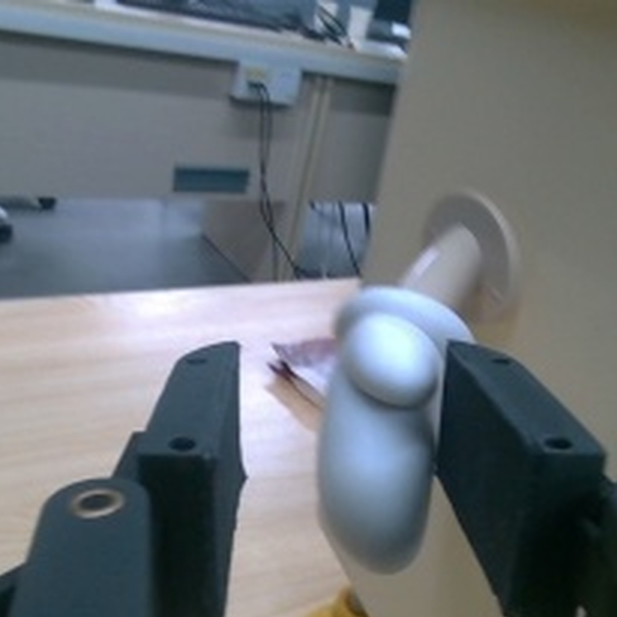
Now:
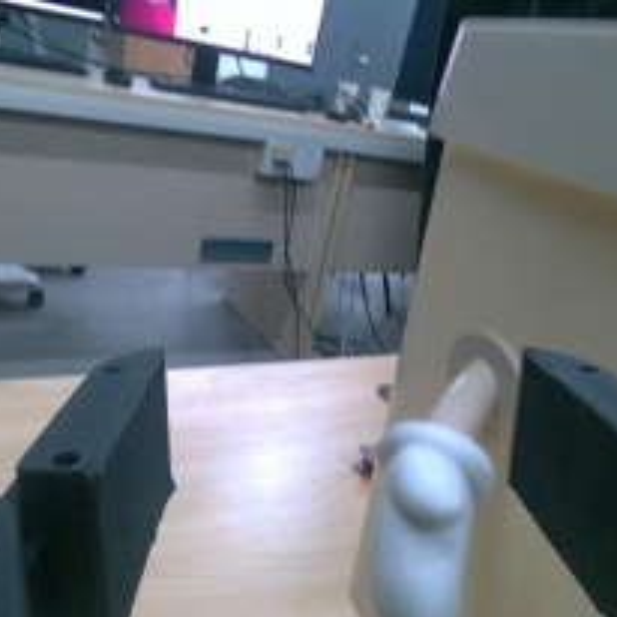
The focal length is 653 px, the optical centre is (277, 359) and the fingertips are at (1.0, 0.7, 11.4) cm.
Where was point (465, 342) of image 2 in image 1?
[444, 207]
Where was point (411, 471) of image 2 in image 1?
[372, 343]
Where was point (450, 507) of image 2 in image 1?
[418, 383]
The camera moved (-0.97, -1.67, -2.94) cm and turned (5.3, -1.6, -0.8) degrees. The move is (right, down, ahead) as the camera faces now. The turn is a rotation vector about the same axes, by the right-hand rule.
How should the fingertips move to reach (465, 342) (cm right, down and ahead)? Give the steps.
Match in image 1: (444, 207)
Lens distortion: small
Without the rotation = (444, 207) rotated by (-5.3, 1.6, 0.8) degrees = (462, 271)
Disparity in y = 271 - 342 = -71 px
Pixels from centre = 271 - 359 = -88 px
Depth = (focal length * move down - pixels from centre * move ahead) / disparity = (653 * (-1.67) - (-88) * (-2.94)) / (-71) = (-1090.51 - 258.72) / (-71) = -1349.23 / (-71) = 19.0 cm
Right of the camera = (x - centre x) * depth / focal length = (465 - 277) * 19.0 / 653 = 5.5 cm
Down from the camera = (y - centre y) * depth / focal length = (342 - 359) * 19.0 / 653 = -0.5 cm
Offset = (right, down, depth) - fingertips = (5.5, -0.5, 19.0) - (1.0, 0.7, 11.4) = (4.5, -1.2, 7.6) cm
Between the fingers? no
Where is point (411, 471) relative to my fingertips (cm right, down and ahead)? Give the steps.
Match in image 1: (372, 343)
Lens distortion: small
Without the rotation = (372, 343) rotated by (-5.3, 1.6, 0.8) degrees = (391, 405)
Disparity in y = 405 - 471 = -66 px
Pixels from centre = 405 - 359 = 46 px
Depth = (focal length * move down - pixels from centre * move ahead) / disparity = (653 * (-1.67) - 46 * (-2.94)) / (-66) = (-1090.51 - (-135.24)) / (-66) = -955.27 / (-66) = 14.5 cm
Right of the camera = (x - centre x) * depth / focal length = (411 - 277) * 14.5 / 653 = 3.0 cm
Down from the camera = (y - centre y) * depth / focal length = (471 - 359) * 14.5 / 653 = 2.5 cm
Offset = (right, down, depth) - fingertips = (3.0, 2.5, 14.5) - (1.0, 0.7, 11.4) = (2.0, 1.8, 3.1) cm
Between the fingers? no
